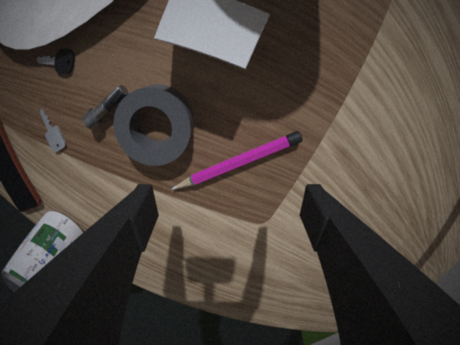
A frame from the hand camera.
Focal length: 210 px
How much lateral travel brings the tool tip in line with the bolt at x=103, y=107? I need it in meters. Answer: Left: 0.093 m
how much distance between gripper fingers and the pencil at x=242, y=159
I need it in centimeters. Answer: 6.2 cm
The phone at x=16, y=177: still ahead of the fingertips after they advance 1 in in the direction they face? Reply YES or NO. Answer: YES
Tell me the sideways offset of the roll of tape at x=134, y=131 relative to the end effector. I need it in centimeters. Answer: Left: 7.0 cm
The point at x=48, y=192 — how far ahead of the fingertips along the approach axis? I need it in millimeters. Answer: 68 mm
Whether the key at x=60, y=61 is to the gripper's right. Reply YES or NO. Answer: NO
